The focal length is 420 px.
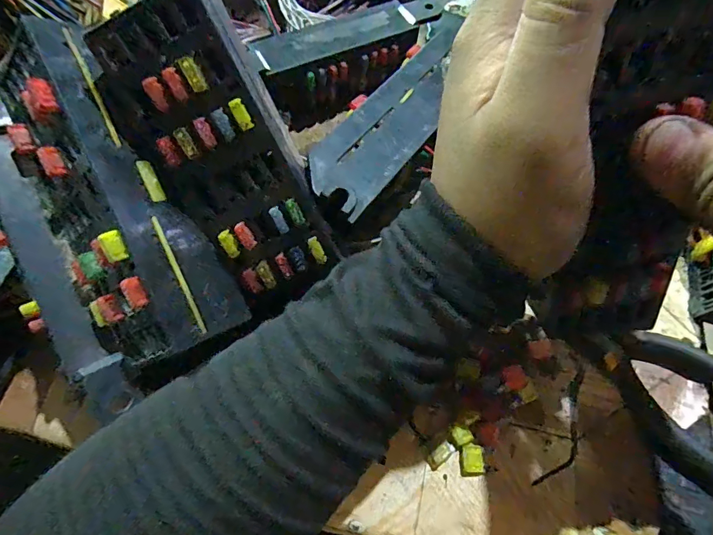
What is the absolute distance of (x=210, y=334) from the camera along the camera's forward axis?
170 millimetres

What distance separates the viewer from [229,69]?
0.155 meters

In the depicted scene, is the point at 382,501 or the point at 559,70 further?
the point at 382,501

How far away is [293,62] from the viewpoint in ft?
0.875

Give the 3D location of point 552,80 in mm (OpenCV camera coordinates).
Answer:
(46, -44, 100)

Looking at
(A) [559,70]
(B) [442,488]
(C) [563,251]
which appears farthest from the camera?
(B) [442,488]

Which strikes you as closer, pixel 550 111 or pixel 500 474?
pixel 550 111

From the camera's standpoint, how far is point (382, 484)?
7.54 inches

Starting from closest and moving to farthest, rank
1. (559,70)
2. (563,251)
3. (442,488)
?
(559,70), (563,251), (442,488)

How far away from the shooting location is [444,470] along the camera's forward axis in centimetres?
19.2

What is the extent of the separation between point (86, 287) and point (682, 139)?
0.213m

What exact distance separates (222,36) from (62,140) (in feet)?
0.242

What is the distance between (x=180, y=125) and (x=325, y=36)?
16.6 centimetres

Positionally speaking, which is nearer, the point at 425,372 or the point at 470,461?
the point at 425,372

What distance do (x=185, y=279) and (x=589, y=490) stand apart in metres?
0.197

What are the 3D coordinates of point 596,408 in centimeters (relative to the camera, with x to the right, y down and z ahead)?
(11.6, 6.8, 20.4)

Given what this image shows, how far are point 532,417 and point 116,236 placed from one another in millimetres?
198

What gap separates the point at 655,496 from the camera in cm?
18.5

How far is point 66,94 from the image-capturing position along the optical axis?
0.156m

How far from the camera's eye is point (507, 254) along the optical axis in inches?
4.96

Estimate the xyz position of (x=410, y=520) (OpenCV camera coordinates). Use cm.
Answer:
(2.4, 11.2, 18.6)

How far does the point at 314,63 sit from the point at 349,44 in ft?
0.096

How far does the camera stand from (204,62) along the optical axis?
15.2 cm
